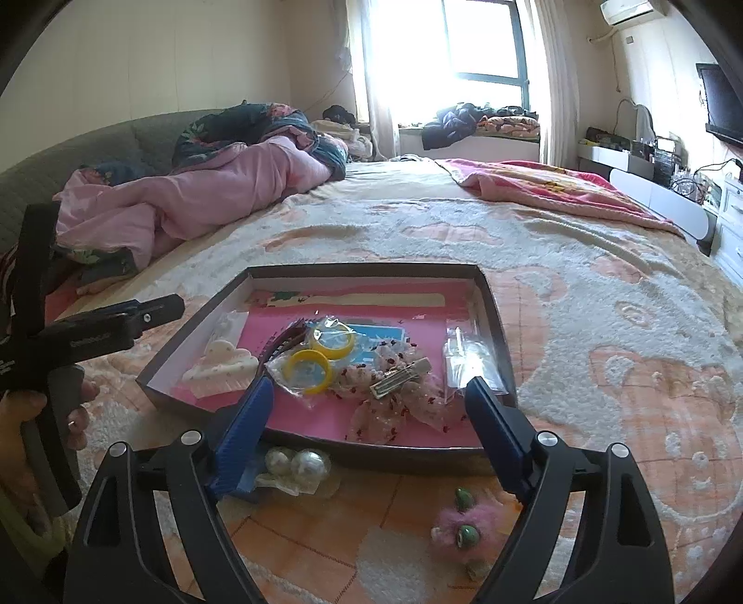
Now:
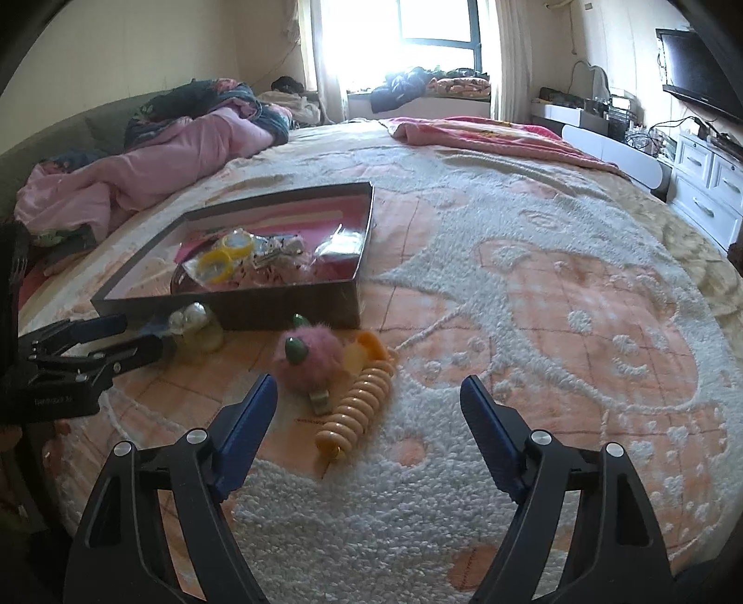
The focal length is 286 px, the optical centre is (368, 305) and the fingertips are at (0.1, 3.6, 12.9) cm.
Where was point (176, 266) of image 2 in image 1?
[255, 363]
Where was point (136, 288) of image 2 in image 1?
[197, 379]
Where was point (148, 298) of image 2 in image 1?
[220, 408]
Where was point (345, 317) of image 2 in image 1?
[491, 469]
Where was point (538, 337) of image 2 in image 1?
[645, 470]
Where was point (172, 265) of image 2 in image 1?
[246, 353]
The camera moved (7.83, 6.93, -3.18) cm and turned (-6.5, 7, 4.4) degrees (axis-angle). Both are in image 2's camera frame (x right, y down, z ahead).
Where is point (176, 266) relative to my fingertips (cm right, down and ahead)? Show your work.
Same point in image 1: (255, 363)
Lens distortion: too large to triangulate
Estimated depth ≈ 24.2 cm
Right of the camera ≈ -19.6 cm
Down from the camera ≈ -4.0 cm
Offset = (right, down, depth) - fingertips = (-19.6, -4.0, 24.2) - (0.1, 3.6, 12.9) = (-19.7, -7.6, 11.3) cm
Between the fingers? no
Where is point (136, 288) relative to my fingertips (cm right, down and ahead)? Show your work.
Same point in image 1: (197, 379)
Lens distortion: too large to triangulate
Estimated depth ≈ 22.5 cm
Right of the camera ≈ -24.3 cm
Down from the camera ≈ -1.8 cm
Offset = (right, down, depth) - fingertips = (-24.3, -1.8, 22.5) - (0.1, 3.6, 12.9) = (-24.4, -5.4, 9.6) cm
Between the fingers? no
